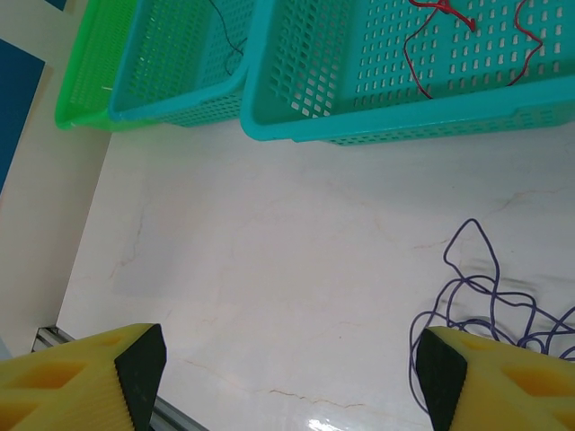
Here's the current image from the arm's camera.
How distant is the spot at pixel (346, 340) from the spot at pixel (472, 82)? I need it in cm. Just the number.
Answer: 24.0
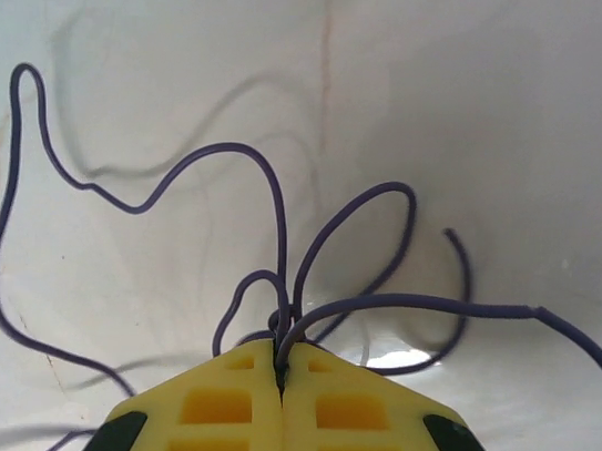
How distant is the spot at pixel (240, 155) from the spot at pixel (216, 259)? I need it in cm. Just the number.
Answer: 2.9
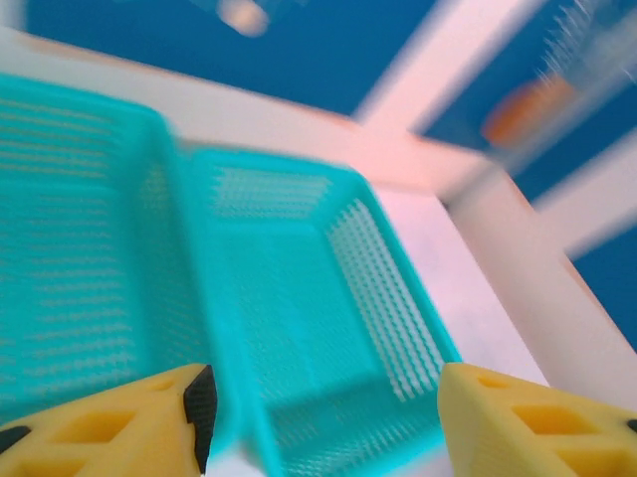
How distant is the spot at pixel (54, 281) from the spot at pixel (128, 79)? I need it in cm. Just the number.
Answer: 22.5
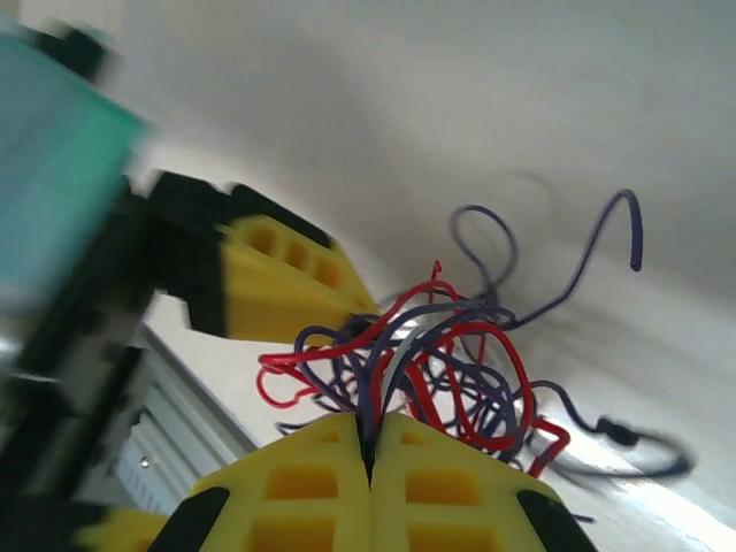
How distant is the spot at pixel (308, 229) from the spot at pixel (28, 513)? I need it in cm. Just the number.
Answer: 10.3
